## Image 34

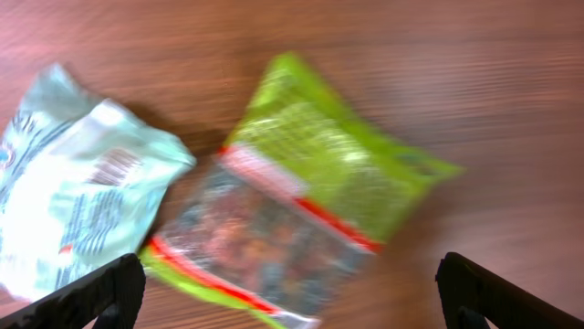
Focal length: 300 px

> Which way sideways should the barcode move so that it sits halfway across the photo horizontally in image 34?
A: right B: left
A
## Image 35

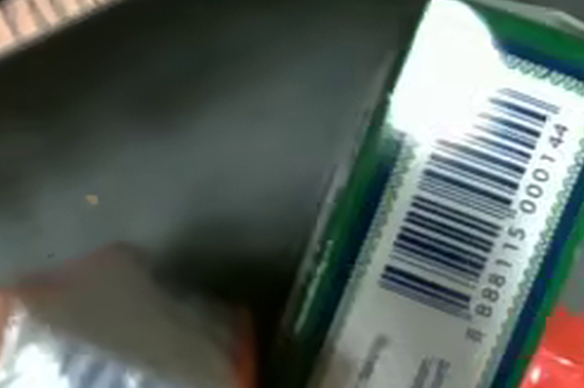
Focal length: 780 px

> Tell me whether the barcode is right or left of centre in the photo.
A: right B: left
A
